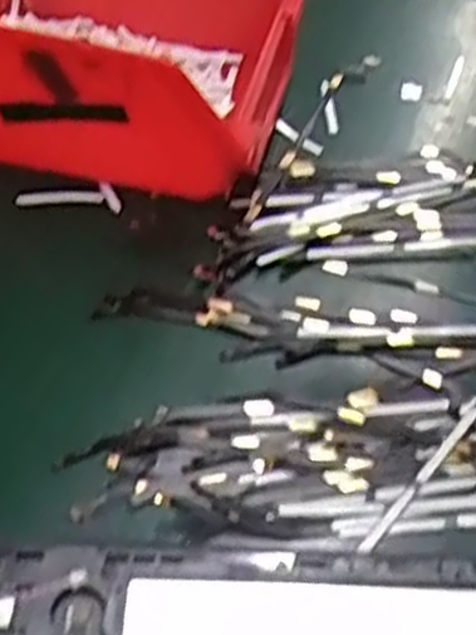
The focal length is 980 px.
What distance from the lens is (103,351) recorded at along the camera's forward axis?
330 millimetres

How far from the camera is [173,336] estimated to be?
33.1 cm

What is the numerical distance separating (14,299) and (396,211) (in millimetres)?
144

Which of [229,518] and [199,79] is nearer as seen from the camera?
[229,518]

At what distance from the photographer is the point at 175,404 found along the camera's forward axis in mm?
318

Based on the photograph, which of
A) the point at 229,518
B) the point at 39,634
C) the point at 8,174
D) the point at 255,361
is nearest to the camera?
the point at 39,634

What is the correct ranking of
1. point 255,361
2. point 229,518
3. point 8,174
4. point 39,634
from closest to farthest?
point 39,634 → point 229,518 → point 255,361 → point 8,174

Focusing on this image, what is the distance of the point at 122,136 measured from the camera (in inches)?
13.83

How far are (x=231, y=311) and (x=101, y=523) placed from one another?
8.5 centimetres

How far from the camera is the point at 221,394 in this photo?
1.041ft

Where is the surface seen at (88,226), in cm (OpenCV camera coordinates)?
(-5.6, -3.4, 36.7)

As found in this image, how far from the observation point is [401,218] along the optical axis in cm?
36.3

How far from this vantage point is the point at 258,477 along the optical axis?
0.982 ft

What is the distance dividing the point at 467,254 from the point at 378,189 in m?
0.044

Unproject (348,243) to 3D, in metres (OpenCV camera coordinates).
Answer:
(0.041, -0.027, 0.357)

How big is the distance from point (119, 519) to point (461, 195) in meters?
0.181

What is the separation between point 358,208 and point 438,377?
0.079m

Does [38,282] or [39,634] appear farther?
[38,282]

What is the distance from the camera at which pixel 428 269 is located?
0.352 meters

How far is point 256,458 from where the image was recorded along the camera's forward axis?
11.93 inches

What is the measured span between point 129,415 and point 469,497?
108mm

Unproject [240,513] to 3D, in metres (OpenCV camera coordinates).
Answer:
(0.001, 0.057, 0.289)

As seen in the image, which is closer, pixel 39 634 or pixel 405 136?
pixel 39 634
